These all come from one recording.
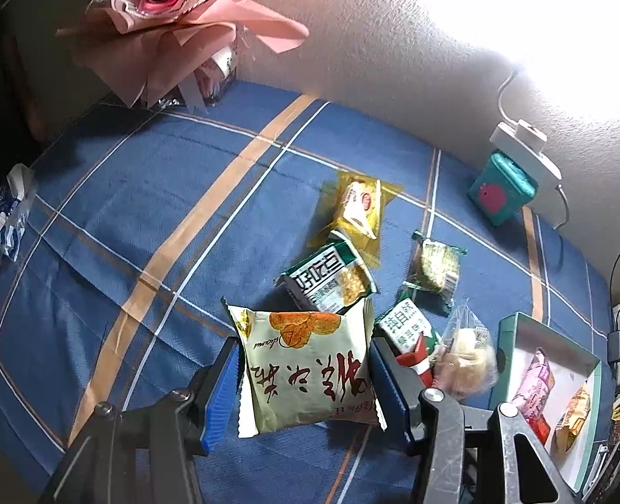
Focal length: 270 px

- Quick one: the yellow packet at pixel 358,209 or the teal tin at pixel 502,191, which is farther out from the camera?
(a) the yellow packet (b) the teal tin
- b
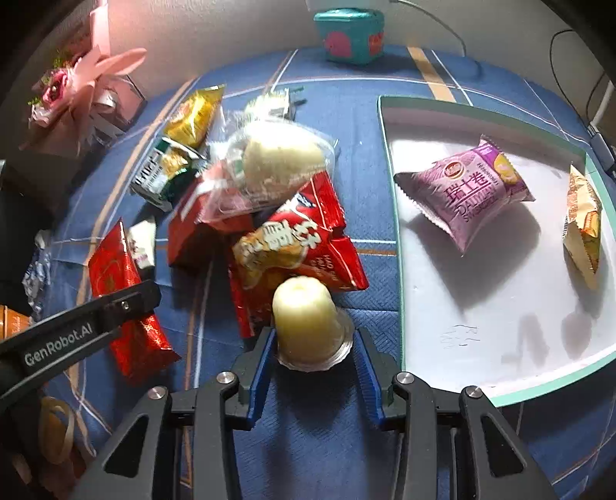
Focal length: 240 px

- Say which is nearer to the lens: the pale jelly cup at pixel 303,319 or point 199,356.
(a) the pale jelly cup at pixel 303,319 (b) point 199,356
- a
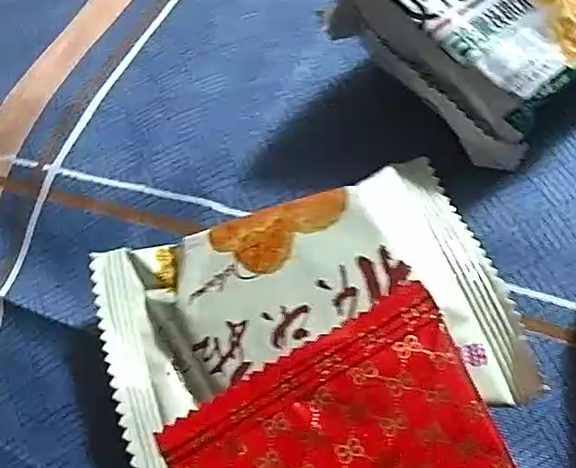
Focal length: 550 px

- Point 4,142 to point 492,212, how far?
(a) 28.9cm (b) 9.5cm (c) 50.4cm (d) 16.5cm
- d
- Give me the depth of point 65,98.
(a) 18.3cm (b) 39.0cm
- a
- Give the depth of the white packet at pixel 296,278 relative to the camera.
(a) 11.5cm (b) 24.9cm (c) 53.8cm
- a
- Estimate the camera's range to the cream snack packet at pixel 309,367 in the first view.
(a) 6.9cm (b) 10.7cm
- b
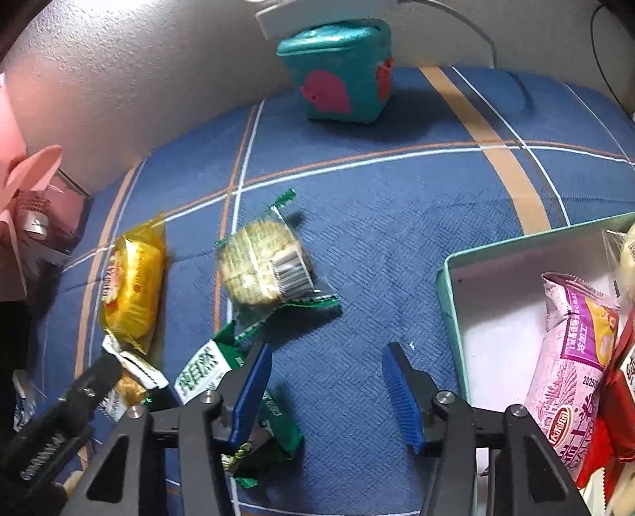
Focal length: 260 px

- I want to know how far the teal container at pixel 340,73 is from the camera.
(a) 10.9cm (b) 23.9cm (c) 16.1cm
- c
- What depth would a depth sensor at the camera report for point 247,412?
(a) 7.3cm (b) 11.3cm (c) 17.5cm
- a
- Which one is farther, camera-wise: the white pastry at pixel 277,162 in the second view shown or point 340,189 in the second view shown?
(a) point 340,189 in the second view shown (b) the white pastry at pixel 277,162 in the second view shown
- a
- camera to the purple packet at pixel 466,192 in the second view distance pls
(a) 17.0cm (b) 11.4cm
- b
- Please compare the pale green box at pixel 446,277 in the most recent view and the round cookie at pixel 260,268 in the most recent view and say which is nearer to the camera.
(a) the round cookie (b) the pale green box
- b
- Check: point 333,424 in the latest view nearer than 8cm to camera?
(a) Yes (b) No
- b
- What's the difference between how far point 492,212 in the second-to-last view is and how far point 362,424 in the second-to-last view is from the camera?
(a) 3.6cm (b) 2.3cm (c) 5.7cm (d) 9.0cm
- a
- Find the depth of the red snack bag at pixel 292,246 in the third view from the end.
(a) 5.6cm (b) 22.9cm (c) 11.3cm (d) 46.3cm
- c
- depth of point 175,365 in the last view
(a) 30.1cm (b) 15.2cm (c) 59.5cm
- b
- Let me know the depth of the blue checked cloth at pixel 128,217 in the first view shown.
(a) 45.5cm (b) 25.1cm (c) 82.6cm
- b
